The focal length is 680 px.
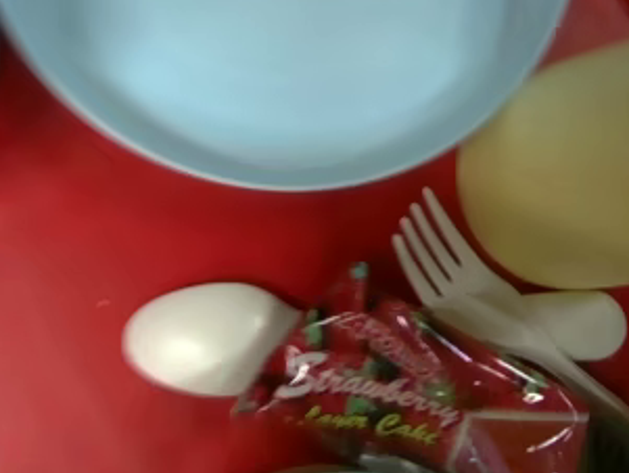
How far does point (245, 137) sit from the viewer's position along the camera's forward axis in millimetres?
206

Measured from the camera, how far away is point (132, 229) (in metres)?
0.210

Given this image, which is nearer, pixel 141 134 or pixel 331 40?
pixel 141 134

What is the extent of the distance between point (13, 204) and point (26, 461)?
0.255 ft

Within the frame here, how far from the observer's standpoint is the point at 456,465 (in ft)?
0.651

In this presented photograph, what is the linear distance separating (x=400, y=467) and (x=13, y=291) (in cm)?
12.7

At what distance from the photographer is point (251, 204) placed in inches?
8.48

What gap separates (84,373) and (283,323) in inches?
2.46

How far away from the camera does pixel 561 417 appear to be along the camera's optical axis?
0.666 ft

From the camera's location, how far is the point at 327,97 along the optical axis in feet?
0.698

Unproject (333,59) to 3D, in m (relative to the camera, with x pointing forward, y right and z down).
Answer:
(0.215, 0.006, -0.056)

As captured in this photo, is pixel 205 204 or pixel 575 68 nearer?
pixel 575 68

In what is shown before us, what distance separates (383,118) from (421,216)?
0.112ft

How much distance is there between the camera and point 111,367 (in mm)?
208

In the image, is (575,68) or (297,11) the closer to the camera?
(575,68)

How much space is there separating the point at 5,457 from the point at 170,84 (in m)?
0.123

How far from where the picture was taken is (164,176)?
0.212 m

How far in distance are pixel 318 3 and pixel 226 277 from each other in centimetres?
9.2

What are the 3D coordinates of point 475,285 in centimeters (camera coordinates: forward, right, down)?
(21.7, 5.0, 1.5)

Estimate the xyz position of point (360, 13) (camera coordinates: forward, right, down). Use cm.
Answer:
(21.7, 1.5, -7.2)

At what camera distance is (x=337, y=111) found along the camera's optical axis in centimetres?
21.2
